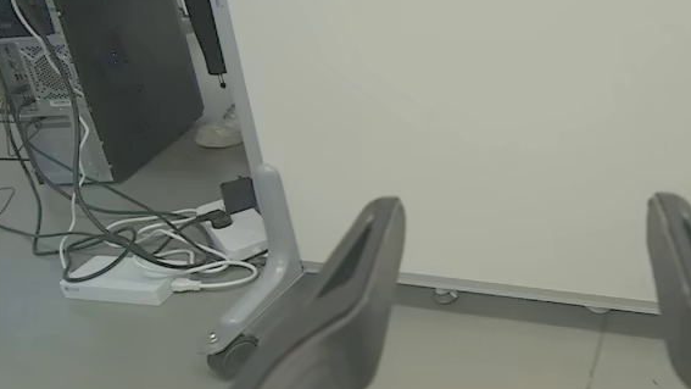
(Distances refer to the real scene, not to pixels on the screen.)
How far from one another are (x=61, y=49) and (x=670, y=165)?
4.319 feet

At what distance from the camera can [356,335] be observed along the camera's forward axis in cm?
8.4

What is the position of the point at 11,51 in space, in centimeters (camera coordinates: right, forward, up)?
(-70.5, 151.3, 31.5)

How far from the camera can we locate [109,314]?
1114 millimetres

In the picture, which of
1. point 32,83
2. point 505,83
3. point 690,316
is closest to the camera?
point 690,316

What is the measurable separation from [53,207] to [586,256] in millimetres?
1217

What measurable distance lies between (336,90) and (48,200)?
1.00m

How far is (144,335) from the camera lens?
1.04 metres

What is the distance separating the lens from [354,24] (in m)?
0.77

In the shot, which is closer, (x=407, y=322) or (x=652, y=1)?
(x=652, y=1)

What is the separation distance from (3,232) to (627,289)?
1282mm

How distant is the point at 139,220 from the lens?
1.41 m

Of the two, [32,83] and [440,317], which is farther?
[32,83]

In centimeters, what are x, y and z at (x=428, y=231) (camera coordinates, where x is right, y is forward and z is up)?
(11.6, 85.8, -5.3)

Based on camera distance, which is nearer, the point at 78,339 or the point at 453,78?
the point at 453,78

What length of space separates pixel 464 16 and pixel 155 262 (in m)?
0.75

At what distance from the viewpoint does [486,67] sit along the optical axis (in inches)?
27.69

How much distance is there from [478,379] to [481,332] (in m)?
0.10

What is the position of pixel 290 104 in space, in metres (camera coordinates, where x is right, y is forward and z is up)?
(-0.071, 0.869, 0.124)

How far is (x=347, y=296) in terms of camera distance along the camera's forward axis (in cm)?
8.5

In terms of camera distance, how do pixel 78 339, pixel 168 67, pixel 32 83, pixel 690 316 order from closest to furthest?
pixel 690 316, pixel 78 339, pixel 32 83, pixel 168 67

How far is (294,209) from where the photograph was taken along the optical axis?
0.95 m

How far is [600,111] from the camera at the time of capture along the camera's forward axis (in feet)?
2.16
